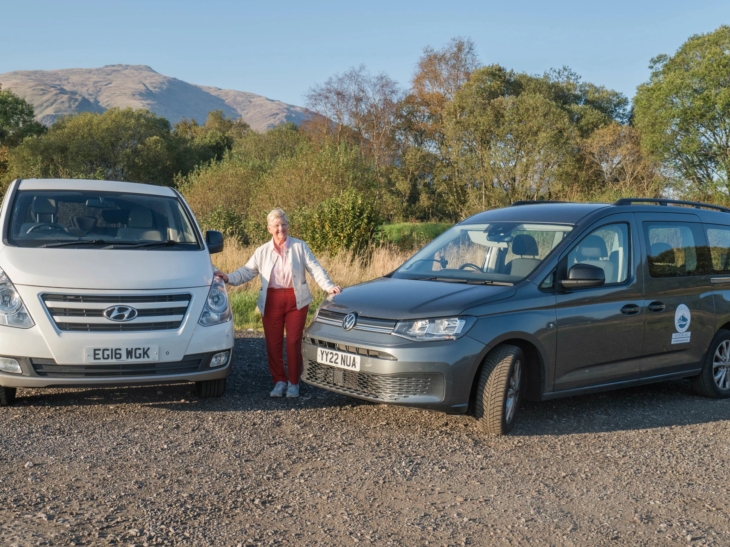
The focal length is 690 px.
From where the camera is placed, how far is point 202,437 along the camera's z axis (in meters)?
5.18

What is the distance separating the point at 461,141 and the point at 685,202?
3996cm

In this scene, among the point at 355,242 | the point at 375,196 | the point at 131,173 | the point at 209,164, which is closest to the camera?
the point at 355,242

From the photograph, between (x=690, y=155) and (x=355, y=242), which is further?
(x=690, y=155)

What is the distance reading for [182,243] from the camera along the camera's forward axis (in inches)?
263

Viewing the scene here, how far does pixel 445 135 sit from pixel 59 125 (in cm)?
3164

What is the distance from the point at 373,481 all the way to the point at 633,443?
7.34 ft

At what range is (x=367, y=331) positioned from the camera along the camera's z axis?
5.30 metres

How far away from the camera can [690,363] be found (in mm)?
6535

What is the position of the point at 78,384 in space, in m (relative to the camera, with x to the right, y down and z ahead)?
(-2.20, 0.85, 5.34)

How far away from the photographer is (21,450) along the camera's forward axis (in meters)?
4.75

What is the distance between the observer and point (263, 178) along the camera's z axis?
26854 millimetres

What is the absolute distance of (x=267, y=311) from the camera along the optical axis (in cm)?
656

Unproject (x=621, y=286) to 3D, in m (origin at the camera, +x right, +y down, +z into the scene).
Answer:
(2.21, 0.11, 5.94)

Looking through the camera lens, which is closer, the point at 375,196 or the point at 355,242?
the point at 355,242

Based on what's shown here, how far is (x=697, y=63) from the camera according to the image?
144ft

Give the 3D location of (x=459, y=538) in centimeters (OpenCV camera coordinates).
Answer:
(48, 134, 350)

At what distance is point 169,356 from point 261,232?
1812 centimetres

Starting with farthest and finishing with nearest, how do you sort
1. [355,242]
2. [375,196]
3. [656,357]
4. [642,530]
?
1. [375,196]
2. [355,242]
3. [656,357]
4. [642,530]

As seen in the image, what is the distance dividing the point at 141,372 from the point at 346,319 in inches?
65.2

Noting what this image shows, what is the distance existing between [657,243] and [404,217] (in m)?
45.6

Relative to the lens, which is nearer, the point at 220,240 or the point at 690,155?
the point at 220,240

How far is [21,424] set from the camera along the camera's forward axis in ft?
17.6
